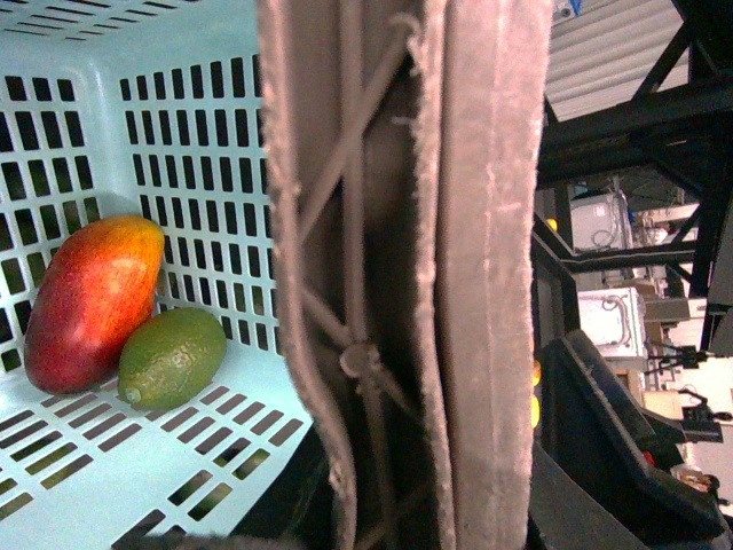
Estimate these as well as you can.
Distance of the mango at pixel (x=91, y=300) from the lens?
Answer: About 26.1 cm.
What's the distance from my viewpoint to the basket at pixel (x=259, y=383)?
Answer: About 30.2 cm.
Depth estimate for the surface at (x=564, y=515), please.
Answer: About 6.7 cm.
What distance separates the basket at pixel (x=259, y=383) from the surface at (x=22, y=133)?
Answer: About 20.4 cm.
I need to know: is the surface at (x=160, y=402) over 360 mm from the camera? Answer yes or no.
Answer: No.
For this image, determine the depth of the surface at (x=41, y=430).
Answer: About 26.0 cm.
